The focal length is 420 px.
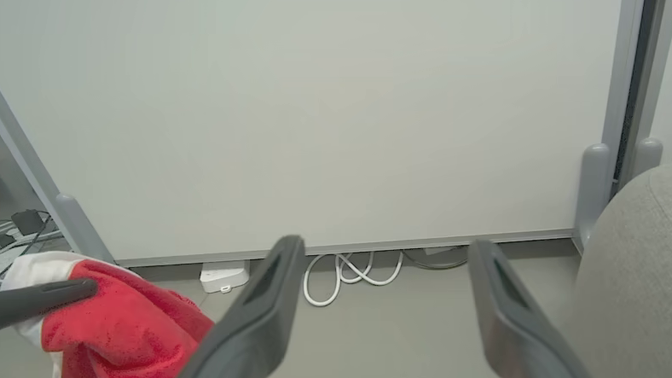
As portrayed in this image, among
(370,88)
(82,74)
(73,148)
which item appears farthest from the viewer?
(73,148)

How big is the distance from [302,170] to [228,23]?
0.244m

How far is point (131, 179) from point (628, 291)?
79.1 cm

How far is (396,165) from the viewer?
0.697 m

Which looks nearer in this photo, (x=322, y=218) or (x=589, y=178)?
(x=589, y=178)

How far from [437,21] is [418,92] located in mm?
100

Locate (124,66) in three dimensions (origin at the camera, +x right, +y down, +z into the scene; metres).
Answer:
(-0.321, -0.185, 0.695)

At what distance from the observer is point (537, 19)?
1.807 feet

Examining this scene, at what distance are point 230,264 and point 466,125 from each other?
56.3 centimetres

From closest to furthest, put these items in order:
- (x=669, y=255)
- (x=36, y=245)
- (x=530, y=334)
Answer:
1. (x=530, y=334)
2. (x=669, y=255)
3. (x=36, y=245)

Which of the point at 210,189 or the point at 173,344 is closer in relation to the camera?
the point at 173,344

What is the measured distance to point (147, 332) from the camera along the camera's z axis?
0.243 meters

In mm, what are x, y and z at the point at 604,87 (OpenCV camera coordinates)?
(391, -151, 576)

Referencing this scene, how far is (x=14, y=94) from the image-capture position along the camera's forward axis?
29.73 inches

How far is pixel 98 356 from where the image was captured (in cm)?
23.2

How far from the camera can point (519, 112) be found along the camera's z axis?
616mm

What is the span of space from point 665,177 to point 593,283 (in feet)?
0.399

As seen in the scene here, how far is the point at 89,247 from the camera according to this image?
0.894 metres

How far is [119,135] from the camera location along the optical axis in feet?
2.498

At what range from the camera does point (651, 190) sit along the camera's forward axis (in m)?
0.345

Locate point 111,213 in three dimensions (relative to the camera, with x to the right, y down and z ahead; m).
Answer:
(-0.432, 0.050, 0.858)

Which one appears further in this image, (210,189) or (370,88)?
(210,189)

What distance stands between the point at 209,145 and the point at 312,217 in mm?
212
